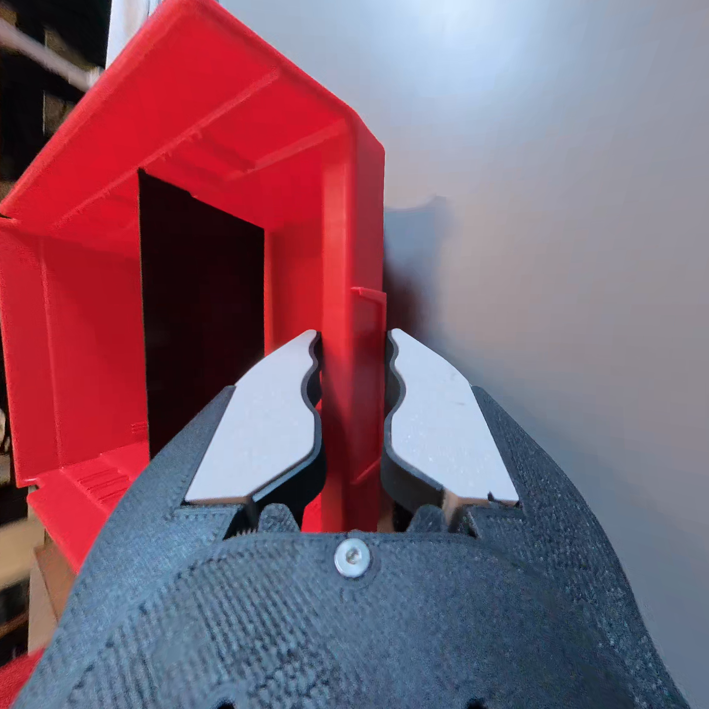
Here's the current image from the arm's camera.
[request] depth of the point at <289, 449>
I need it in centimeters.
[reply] about 7.3 centimeters
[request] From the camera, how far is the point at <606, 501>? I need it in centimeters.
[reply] about 11.4 centimeters
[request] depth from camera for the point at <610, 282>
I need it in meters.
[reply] about 0.110 meters
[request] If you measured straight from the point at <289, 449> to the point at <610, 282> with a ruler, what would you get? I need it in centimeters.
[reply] about 12.7 centimeters
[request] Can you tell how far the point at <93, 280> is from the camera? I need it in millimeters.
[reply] about 266 millimeters
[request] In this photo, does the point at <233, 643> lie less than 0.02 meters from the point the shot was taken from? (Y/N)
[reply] N
